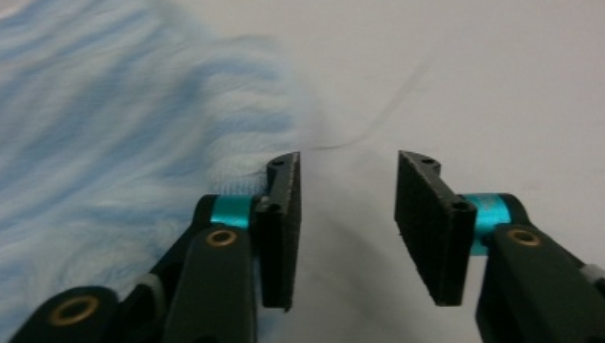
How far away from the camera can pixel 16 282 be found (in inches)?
3.91

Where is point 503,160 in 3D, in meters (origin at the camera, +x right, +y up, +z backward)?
(0.075, 0.004, -0.125)

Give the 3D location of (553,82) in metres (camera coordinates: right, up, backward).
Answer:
(0.105, 0.037, -0.138)

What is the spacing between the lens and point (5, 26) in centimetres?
17.1

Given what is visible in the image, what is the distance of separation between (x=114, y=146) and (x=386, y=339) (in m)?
0.120

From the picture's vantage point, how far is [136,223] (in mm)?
103

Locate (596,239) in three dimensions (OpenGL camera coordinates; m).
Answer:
(0.098, -0.023, -0.110)

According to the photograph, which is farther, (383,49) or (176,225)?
(383,49)

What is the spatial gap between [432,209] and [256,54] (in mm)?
111

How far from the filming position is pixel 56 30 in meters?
0.168

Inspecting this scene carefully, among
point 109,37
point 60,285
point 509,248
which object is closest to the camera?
point 509,248

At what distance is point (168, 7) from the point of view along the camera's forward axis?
0.562 feet

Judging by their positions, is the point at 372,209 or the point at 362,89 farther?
the point at 362,89

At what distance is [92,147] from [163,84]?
3.8 centimetres

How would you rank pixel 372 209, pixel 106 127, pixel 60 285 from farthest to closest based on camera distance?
1. pixel 106 127
2. pixel 372 209
3. pixel 60 285

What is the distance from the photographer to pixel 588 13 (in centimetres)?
15.4

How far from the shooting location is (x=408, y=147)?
0.424 ft

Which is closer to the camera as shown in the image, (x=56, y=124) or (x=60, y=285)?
(x=60, y=285)

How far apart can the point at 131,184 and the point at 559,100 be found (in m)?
0.168

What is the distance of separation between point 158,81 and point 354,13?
0.312 ft

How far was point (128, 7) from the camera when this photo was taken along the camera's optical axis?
173 mm

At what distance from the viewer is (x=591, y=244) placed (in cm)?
11.0

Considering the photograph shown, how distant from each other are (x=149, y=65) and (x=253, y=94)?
0.051 meters
